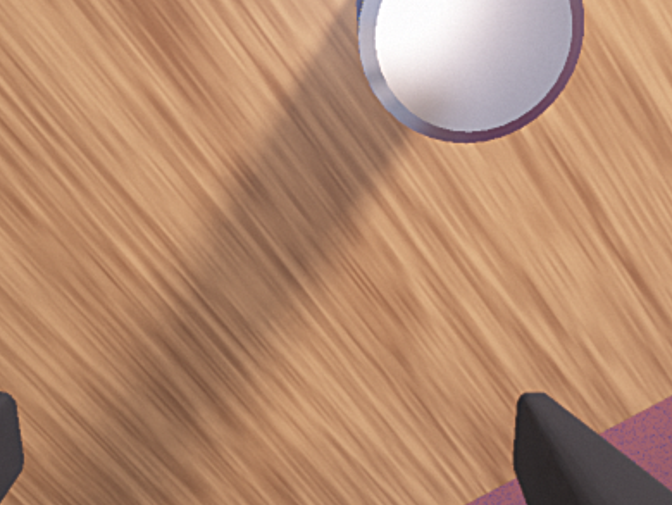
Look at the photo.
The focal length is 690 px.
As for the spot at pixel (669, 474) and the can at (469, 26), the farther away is the spot at pixel (669, 474).
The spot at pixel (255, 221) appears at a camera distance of 32 cm.
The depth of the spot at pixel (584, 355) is 34 cm.
